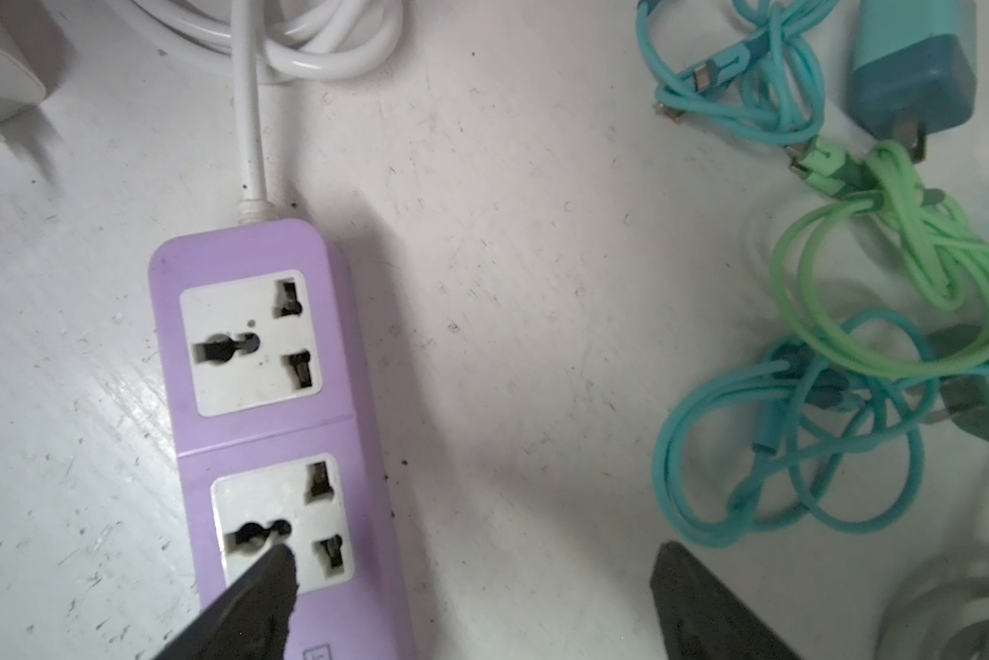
**Looking from the camera, on which side of the teal-blue charger plug at (912, 81) would you find the purple power strip at (351, 638), right or left?**
left

**In the camera's view, should the gripper head left or right to get from the teal-blue charger plug at (912, 81) to the purple power strip at (351, 638)?**
left

